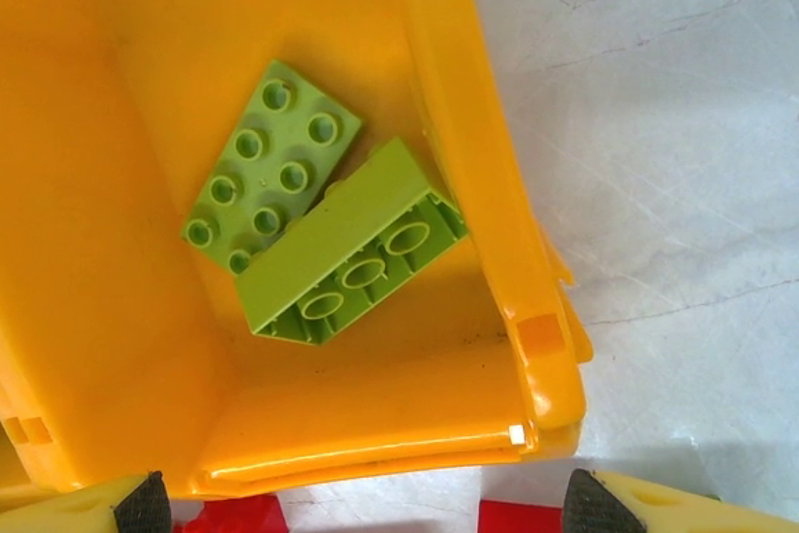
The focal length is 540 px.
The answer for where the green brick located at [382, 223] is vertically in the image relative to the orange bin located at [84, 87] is down.
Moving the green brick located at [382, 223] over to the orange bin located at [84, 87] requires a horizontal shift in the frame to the left.
